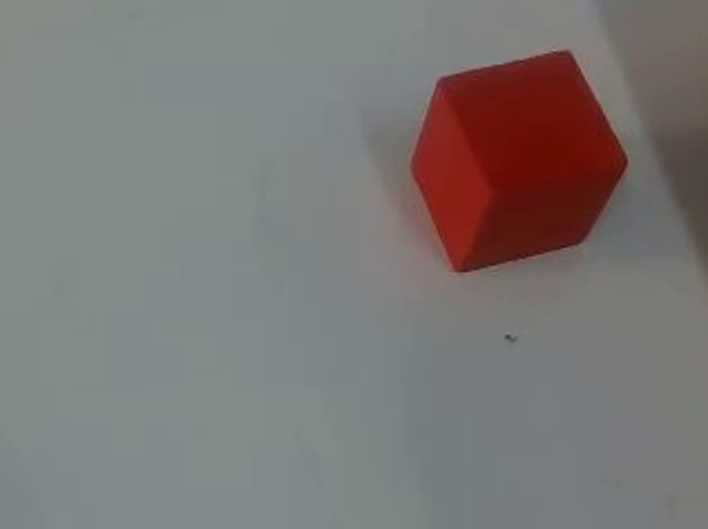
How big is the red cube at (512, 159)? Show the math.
Actual size ≈ 6.7 cm
Endpoints: (418, 183), (613, 135)
Apparent size = √((613 − 418)² + (183 − 135)²) = 201 px
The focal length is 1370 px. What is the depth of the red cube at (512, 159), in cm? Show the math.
Distance from the camera = focal length × actual size ÷ apparent size = 1370 × 6.7 ÷ 201 = 45.7 cm
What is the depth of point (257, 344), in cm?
45.9
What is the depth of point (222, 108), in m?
0.504
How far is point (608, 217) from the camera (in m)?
0.488
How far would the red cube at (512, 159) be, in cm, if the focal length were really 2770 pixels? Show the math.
Distance from the camera = focal length × actual size ÷ apparent size = 2770 × 6.7 ÷ 201 = 92.3 cm
